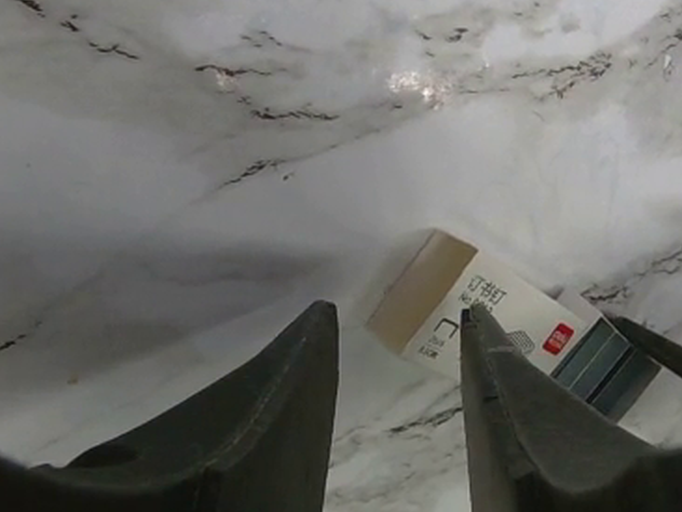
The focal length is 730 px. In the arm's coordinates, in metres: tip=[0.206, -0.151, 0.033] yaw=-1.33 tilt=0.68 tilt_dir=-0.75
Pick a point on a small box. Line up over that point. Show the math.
Small box: pixel (451, 274)
Where the gripper would land: (347, 270)
Offset right in the image ≈ 0.019 m
Offset up in the image ≈ -0.002 m
Image right, in the arm's axes = (cos(yaw), sin(yaw)) = (cos(-1.33), sin(-1.33)) = (0.238, -0.971)
Image up, in the arm's axes = (-sin(yaw), cos(yaw)) = (0.971, 0.238)
Move = offset right × image right + offset up × image up = 0.019 × (0.238, -0.971) + (-0.002) × (0.971, 0.238) = (0.003, -0.019) m
New position = tip + move = (0.206, -0.151) + (0.003, -0.019) = (0.209, -0.170) m
Length of the move = √(0.003² + (-0.019)²) = 0.019 m
Lined up before the move (within 0.02 m)? 0.019 < 0.02, so yes
